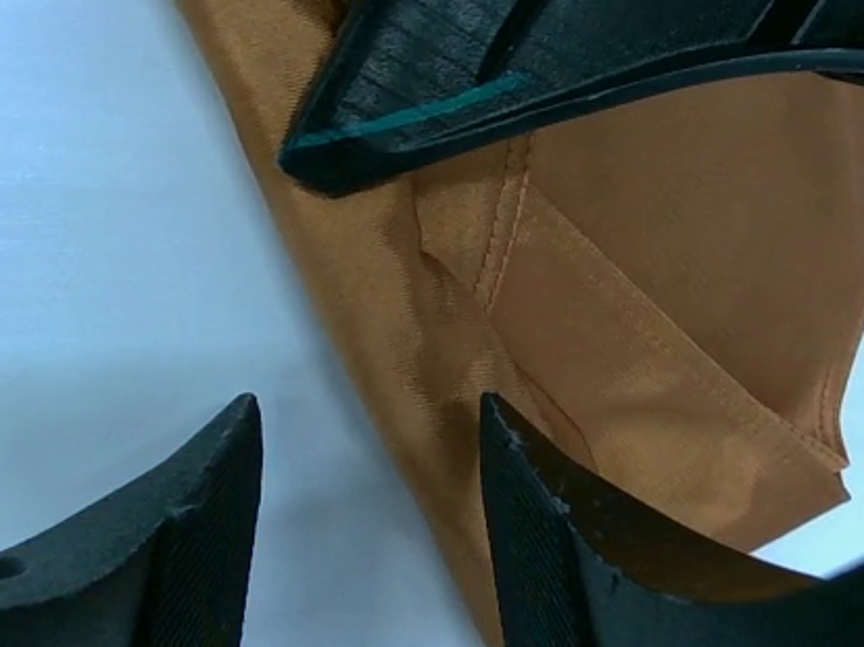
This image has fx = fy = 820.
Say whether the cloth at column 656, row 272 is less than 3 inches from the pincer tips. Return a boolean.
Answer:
False
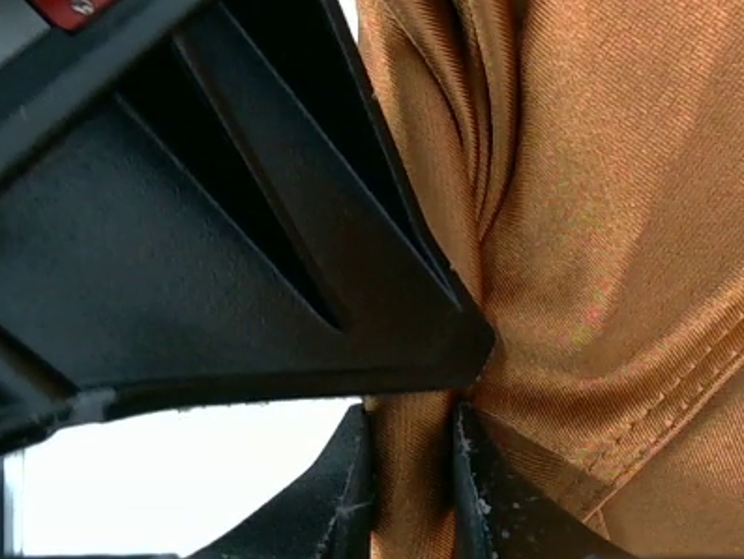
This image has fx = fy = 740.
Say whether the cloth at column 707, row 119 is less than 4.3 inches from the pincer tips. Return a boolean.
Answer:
True
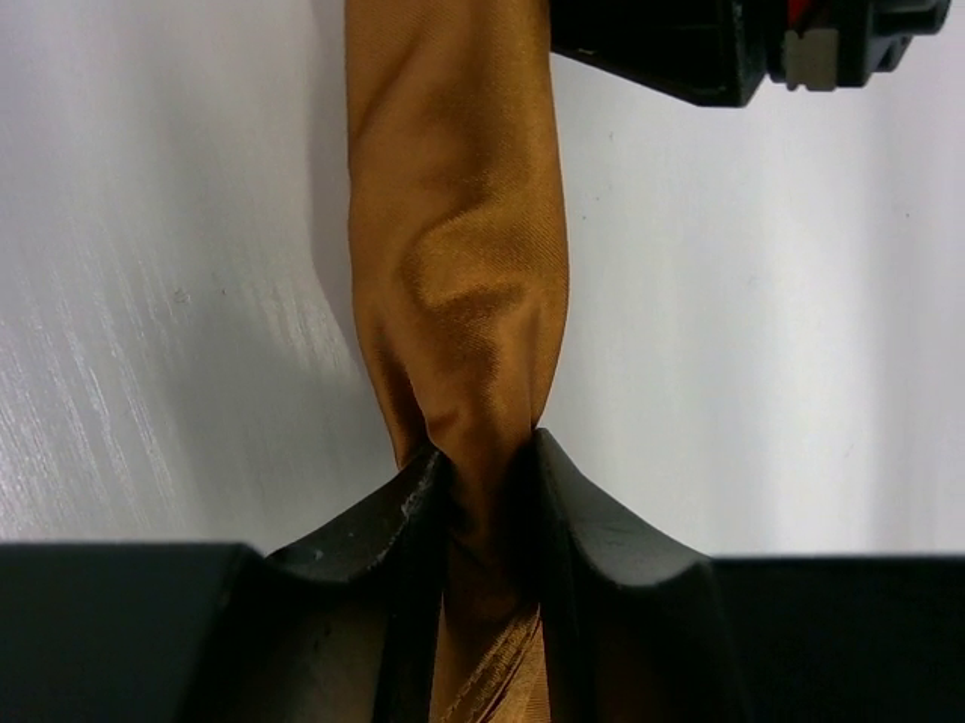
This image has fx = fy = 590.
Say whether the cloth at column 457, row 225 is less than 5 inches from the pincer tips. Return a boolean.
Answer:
True
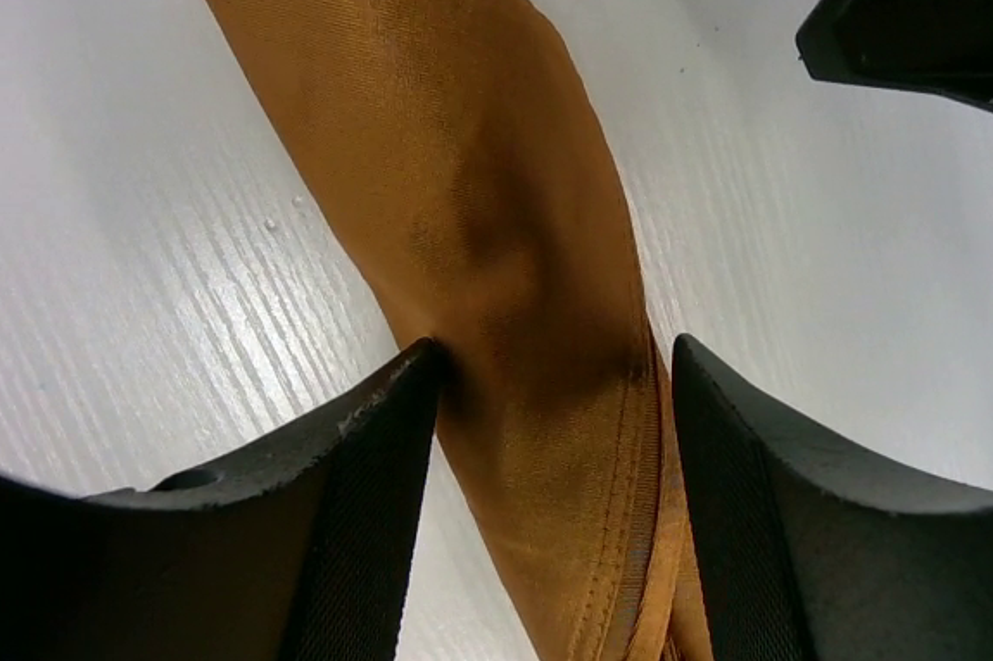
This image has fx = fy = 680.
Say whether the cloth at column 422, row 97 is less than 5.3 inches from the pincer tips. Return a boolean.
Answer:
True
